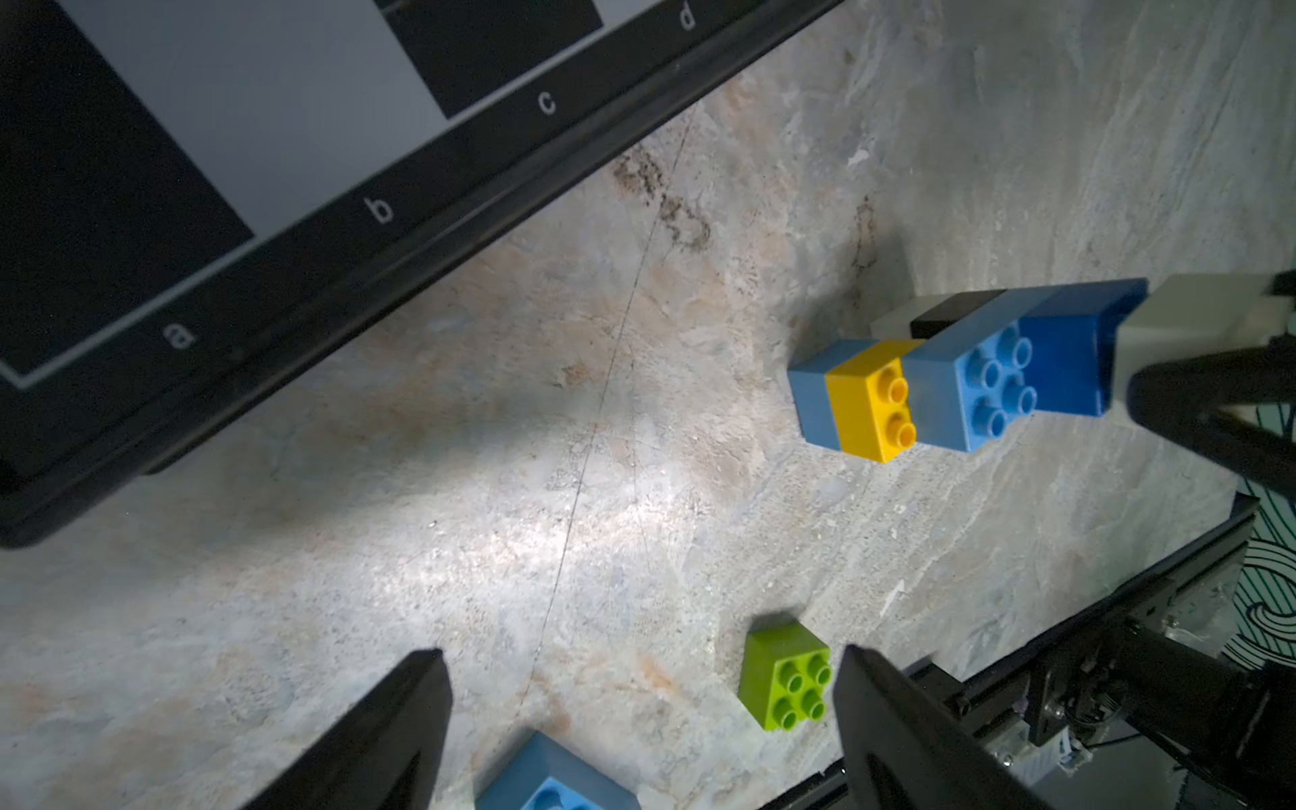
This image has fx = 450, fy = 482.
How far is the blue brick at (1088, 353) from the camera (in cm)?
14.8
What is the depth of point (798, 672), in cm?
18.8
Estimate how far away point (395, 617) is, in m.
0.139
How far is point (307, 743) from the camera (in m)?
0.135
